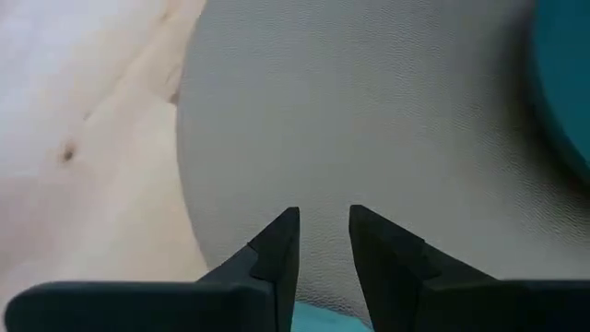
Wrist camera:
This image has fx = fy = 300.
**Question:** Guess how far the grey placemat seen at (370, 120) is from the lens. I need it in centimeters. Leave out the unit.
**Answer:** 18.1

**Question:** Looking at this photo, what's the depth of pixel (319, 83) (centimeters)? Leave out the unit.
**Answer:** 18.5

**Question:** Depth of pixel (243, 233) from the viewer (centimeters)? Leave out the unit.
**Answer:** 16.8

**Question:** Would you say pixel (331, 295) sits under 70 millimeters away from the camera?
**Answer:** no

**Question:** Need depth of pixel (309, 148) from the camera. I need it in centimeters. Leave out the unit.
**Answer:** 17.7

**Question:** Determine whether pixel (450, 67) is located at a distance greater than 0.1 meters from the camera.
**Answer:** yes

